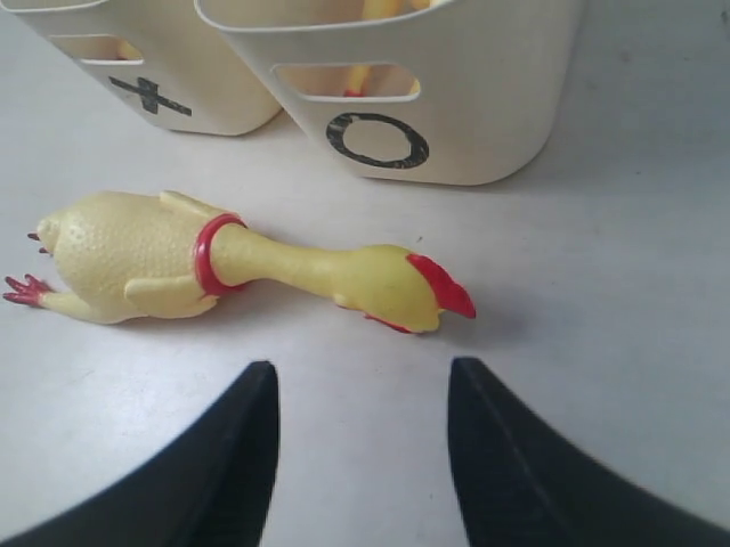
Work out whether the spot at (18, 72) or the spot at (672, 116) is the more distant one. the spot at (18, 72)
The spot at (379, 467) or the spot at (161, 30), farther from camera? the spot at (161, 30)
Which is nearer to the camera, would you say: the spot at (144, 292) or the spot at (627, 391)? the spot at (627, 391)
